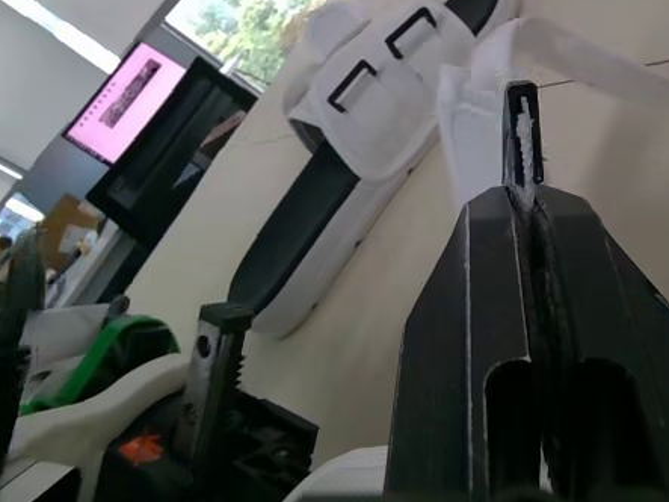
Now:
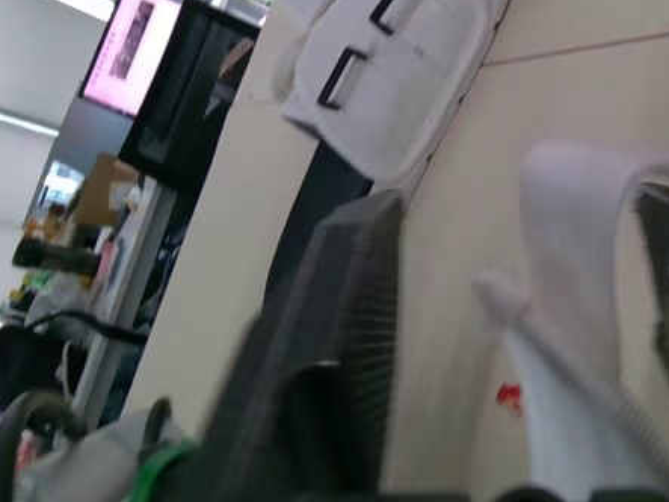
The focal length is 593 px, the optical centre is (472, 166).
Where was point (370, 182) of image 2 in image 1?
[357, 179]
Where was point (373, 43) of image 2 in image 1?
[383, 63]
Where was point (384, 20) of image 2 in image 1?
[397, 44]
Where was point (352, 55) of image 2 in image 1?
[365, 67]
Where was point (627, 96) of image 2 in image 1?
[582, 116]
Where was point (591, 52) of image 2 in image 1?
[559, 89]
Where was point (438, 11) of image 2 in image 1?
[441, 48]
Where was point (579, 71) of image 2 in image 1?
[547, 103]
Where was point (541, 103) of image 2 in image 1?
hidden
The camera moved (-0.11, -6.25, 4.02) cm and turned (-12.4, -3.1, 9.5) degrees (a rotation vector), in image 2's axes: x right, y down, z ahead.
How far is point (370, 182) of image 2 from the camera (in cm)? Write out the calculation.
In image 1: (357, 179)
Lens distortion: small
With the camera's turn undone = (357, 179) rotated by (12.4, 3.1, -9.5) degrees = (381, 67)
Disparity in y = 67 - 182 = -115 px
Pixels from centre = 67 - 166 = -99 px
Depth = (focal length * move down - pixels from centre * move ahead) / disparity = (593 * (-6.25) - (-99) * 4.02) / (-115) = (-3706.25 - (-397.98)) / (-115) = -3308.27 / (-115) = 28.8 cm
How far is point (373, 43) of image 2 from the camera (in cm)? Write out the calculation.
In image 1: (383, 63)
Lens distortion: small
With the camera's turn undone = (383, 63) rotated by (12.4, 3.1, -9.5) degrees = (384, -60)
Disparity in y = -60 - 43 = -103 px
Pixels from centre = -60 - 166 = -226 px
Depth = (focal length * move down - pixels from centre * move ahead) / disparity = (593 * (-6.25) - (-226) * 4.02) / (-103) = (-3706.25 - (-908.52)) / (-103) = -2797.73 / (-103) = 27.2 cm
